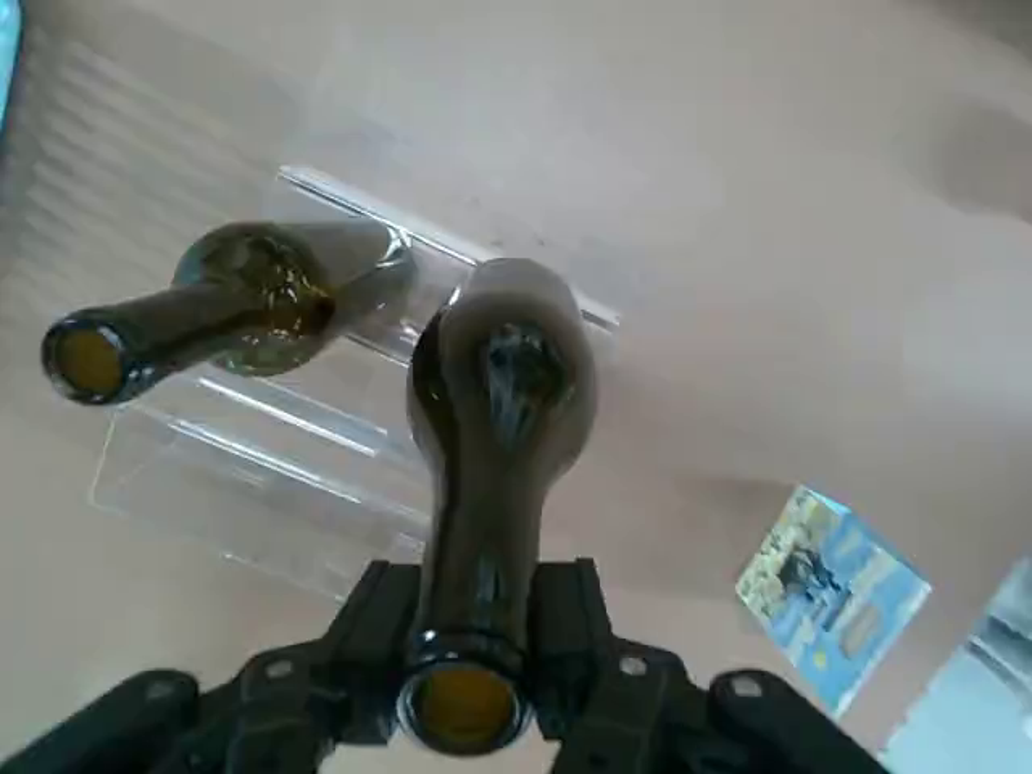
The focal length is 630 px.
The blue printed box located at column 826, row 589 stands 150mm high.
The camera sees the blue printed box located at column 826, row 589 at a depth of 495mm.
